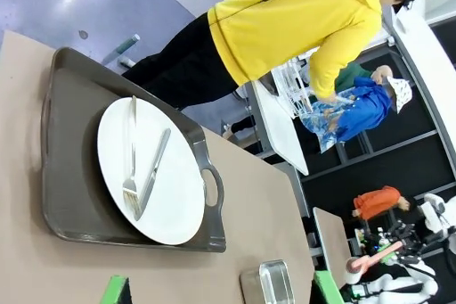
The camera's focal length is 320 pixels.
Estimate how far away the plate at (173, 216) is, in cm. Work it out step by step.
Physical size: about 25.1 cm
Edges: (115, 101), (186, 242)
Size in pixels = sqrt((186 - 115)^2 + (242 - 101)^2) = 158 px
Distance from the camera = focal length * physical size / size in pixels = 320 * 25.1 / 158 = 50.8 cm
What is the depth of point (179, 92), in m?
1.194
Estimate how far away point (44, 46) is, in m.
0.399
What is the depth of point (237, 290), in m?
0.660
